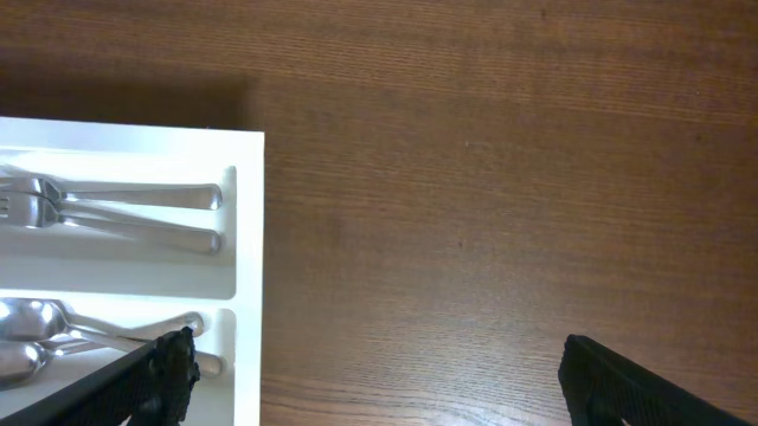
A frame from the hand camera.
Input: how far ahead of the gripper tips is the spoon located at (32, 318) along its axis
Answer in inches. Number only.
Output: 6
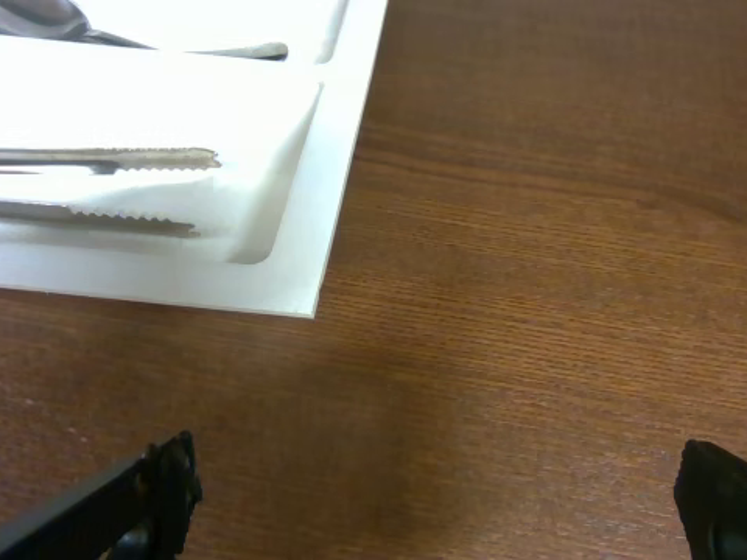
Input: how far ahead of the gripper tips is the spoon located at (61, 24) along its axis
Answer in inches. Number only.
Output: 9
